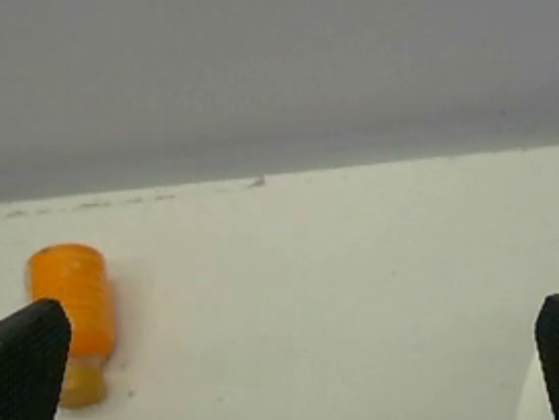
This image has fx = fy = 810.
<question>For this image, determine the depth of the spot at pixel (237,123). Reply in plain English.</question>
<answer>The spot at pixel (237,123) sits about 72.0 centimeters away.</answer>
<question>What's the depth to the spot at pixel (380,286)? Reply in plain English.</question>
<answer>It's roughly 62.6 centimeters from the lens.</answer>
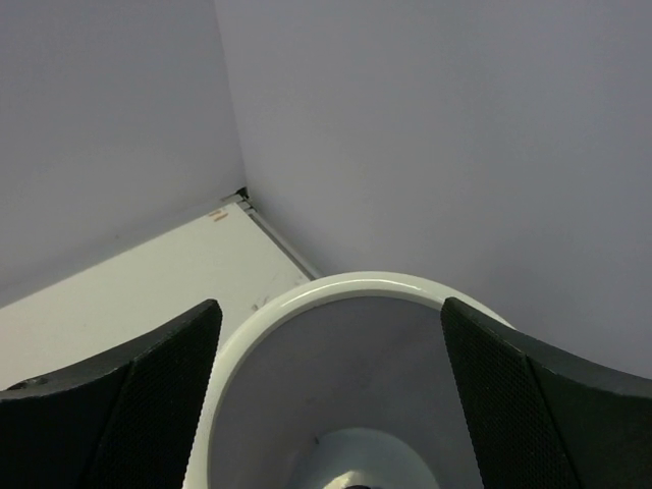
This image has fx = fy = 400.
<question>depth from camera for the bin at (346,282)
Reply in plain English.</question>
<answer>33.4 centimeters from the camera.</answer>
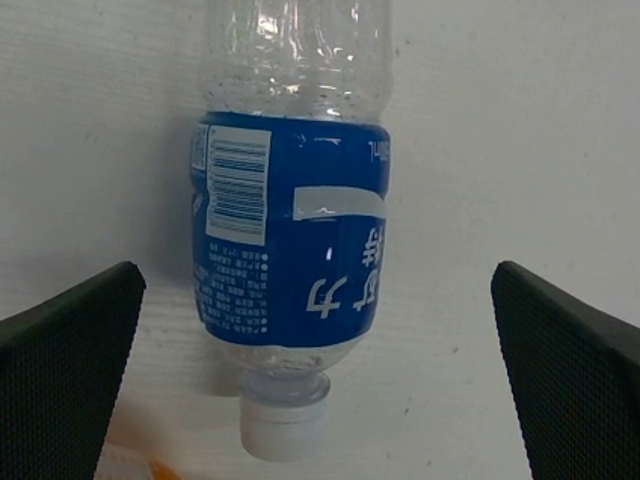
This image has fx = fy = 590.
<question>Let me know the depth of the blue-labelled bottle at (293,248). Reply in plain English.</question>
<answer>17.2 centimeters, roughly.</answer>
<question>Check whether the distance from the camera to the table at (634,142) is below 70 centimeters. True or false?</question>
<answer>True</answer>
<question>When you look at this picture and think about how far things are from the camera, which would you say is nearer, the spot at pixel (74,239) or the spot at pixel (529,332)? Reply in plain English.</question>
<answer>The closer one is the spot at pixel (529,332).</answer>
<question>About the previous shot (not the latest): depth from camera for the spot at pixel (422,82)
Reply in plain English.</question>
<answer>Somewhere near 38.2 centimeters.</answer>
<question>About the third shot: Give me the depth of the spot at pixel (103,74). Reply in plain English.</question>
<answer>Close to 20.0 centimeters.</answer>
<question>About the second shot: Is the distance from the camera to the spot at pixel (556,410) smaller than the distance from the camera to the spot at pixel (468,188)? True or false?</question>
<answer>True</answer>
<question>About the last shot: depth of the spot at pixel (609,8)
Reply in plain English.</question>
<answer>It's roughly 28.0 centimeters from the lens.</answer>
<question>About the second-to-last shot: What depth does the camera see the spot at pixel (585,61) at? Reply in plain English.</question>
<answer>Maybe 26.8 centimeters.</answer>
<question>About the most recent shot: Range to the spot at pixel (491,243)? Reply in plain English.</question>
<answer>It's about 27.5 centimeters away.</answer>
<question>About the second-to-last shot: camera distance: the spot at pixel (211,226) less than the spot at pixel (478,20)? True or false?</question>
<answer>False</answer>
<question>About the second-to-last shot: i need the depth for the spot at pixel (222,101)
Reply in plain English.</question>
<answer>71.8 centimeters from the camera.</answer>
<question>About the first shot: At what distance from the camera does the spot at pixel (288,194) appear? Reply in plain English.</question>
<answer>About 70.6 centimeters.</answer>
